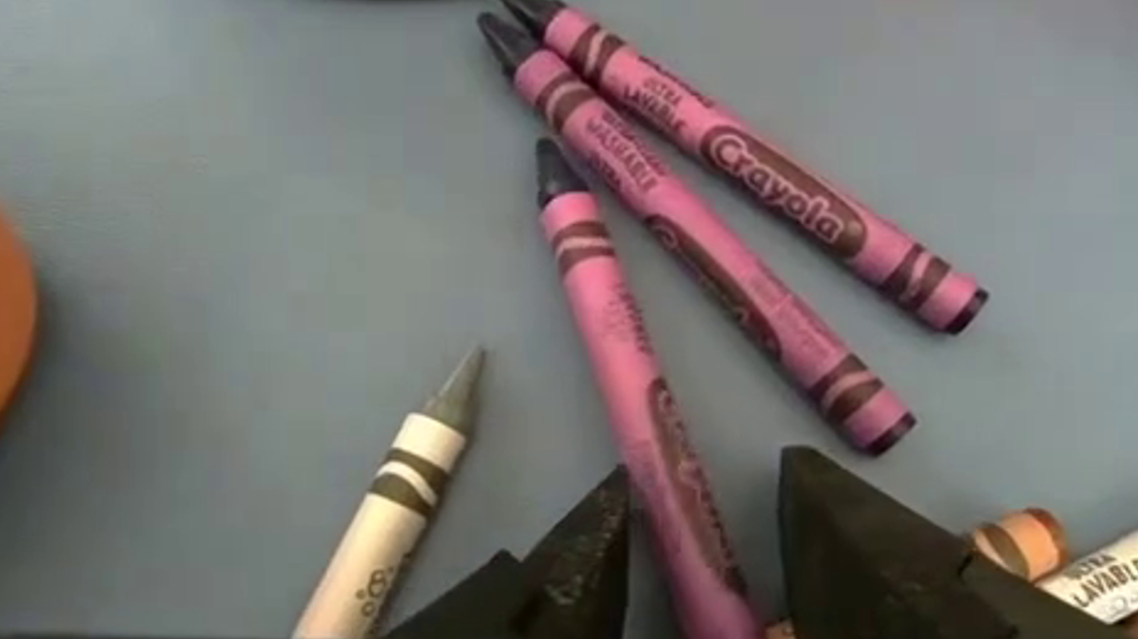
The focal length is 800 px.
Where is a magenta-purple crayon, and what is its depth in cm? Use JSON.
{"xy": [785, 328], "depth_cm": 11.0}
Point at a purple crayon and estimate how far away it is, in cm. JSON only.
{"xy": [942, 296], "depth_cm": 11.5}
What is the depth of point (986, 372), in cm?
11.8
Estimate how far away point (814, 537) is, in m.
0.086
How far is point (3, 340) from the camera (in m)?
0.093
